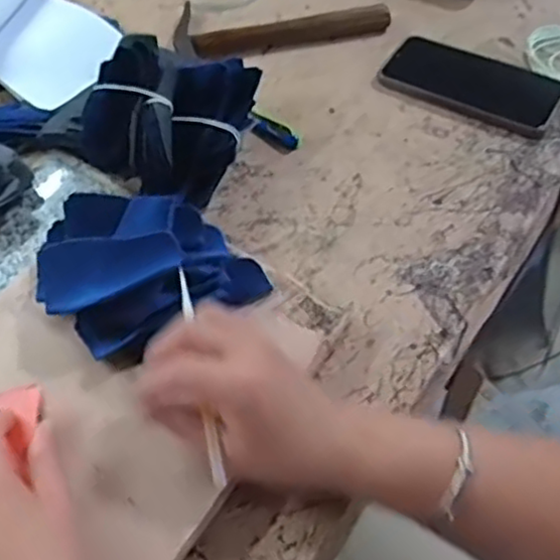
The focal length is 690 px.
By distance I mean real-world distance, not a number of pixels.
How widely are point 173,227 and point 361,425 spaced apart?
174mm

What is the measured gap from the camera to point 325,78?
0.65 m

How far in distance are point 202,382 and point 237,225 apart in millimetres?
198

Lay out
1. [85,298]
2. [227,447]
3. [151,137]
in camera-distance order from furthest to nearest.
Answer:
[151,137], [85,298], [227,447]

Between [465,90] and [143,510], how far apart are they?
0.46m

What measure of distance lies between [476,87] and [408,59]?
0.07 meters

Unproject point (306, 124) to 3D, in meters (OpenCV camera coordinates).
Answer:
(0.024, -0.142, 0.620)

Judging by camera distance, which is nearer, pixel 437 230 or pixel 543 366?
pixel 437 230

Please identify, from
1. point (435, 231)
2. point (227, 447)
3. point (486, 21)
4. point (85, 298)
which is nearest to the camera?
point (227, 447)

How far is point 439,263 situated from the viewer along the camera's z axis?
21.22 inches

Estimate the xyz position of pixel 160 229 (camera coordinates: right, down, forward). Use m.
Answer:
(-0.082, -0.035, 0.470)

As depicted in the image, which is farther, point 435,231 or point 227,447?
point 435,231

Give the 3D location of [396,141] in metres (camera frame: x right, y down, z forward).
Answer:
(0.102, -0.124, 0.614)

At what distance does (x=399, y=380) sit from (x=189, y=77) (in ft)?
0.95

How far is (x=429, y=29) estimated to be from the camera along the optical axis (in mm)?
696

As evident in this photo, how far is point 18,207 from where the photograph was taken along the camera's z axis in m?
0.55

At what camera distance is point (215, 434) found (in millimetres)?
404

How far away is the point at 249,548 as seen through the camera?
43.3cm

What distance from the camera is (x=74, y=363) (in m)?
0.47

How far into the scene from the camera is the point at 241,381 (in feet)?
1.28

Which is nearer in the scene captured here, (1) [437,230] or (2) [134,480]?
(2) [134,480]

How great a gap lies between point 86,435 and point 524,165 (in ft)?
1.34

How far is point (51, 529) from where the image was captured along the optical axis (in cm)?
36.2
